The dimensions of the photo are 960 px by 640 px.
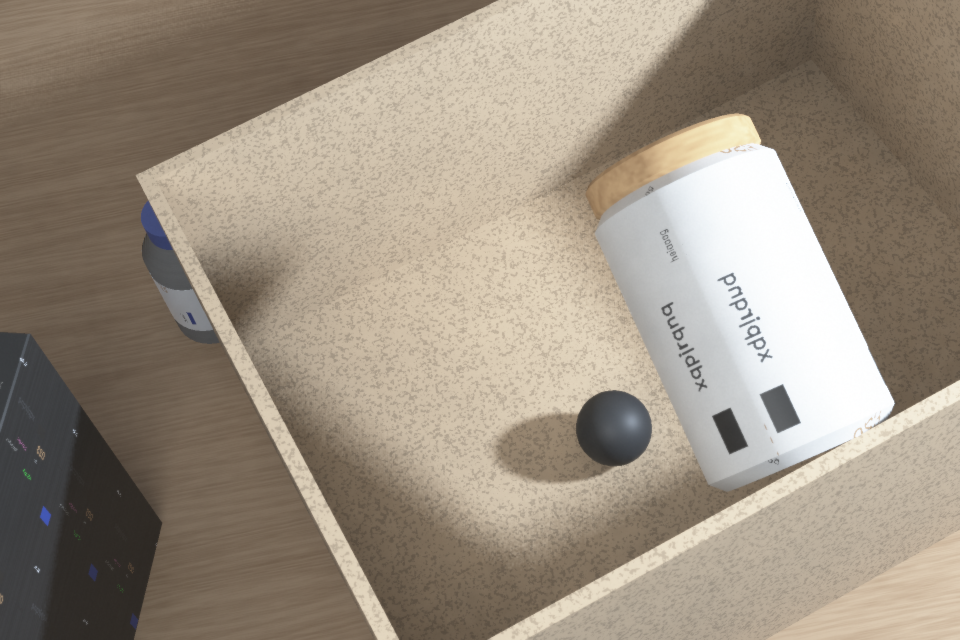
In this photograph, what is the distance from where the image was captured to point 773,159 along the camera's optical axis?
2.312 ft

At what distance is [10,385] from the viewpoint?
27.30 inches

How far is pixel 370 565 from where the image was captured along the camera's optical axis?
0.853 m

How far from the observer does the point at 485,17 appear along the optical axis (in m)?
0.815

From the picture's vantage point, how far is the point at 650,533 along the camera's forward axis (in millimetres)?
844

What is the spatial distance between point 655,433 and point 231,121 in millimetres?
342

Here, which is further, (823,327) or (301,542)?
(301,542)

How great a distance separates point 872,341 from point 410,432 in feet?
0.839

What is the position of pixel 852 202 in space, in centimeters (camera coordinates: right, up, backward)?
(21.3, 6.7, -93.3)

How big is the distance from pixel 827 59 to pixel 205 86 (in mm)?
386

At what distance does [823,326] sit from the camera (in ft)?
2.230

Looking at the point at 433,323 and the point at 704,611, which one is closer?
the point at 704,611

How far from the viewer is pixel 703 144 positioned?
68.9 cm

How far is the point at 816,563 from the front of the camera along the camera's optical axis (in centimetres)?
75.7

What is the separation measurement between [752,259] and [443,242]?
0.989 ft

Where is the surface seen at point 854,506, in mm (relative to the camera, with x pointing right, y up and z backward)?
(165, -82, -720)

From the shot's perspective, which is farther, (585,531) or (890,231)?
(890,231)

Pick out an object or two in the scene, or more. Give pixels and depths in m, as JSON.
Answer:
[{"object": "jar", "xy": [735, 301], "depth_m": 0.676}]
